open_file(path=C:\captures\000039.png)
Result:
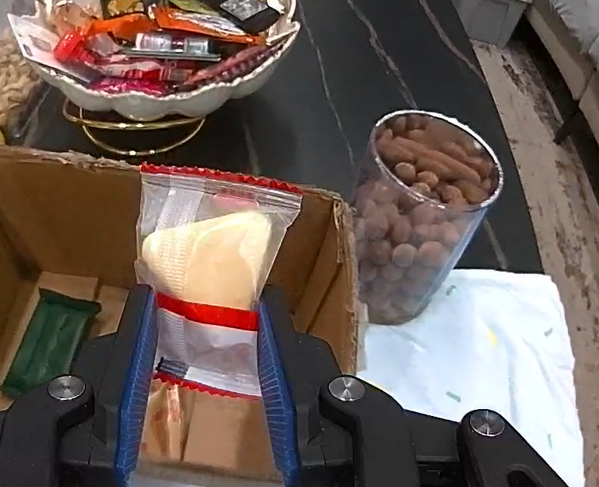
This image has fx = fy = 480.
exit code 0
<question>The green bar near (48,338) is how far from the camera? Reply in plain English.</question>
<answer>Maybe 0.304 m.</answer>
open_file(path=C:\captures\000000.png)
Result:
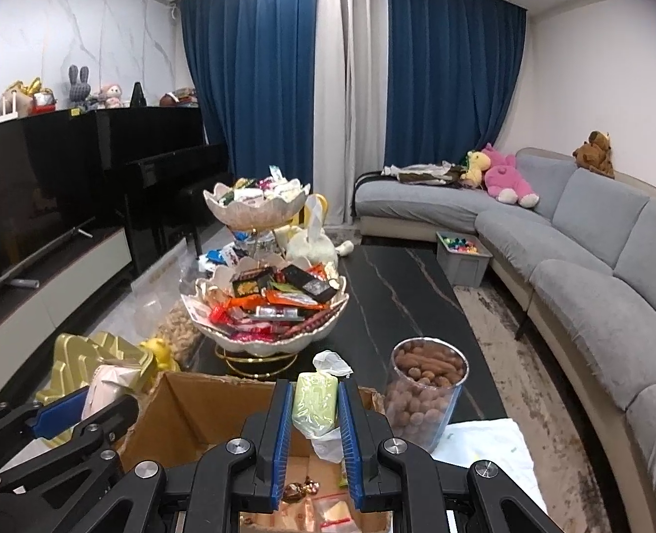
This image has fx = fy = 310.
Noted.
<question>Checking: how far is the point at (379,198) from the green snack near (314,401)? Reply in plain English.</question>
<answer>Around 1.765 m, point to point.</answer>
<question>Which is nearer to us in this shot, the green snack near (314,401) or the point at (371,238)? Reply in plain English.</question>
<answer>The green snack near (314,401), it seems.</answer>
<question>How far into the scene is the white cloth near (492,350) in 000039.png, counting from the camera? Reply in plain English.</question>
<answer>Approximately 0.380 m.</answer>
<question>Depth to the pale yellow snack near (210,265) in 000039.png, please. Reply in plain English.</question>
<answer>Roughly 0.118 m from the viewpoint.</answer>
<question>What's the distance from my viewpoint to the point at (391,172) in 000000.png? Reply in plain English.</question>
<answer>2.046 m, roughly.</answer>
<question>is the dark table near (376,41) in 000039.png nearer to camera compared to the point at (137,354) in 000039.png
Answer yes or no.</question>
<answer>no</answer>
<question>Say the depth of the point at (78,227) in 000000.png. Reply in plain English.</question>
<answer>Depth: 1.293 m.</answer>
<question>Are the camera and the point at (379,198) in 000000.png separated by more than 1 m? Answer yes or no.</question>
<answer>yes</answer>
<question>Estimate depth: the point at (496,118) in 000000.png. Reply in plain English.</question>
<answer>It's roughly 2.154 m from the lens.</answer>
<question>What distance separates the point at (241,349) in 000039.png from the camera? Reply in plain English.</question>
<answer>0.121 m.</answer>
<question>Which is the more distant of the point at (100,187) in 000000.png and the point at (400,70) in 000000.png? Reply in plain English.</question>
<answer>That's the point at (400,70) in 000000.png.</answer>
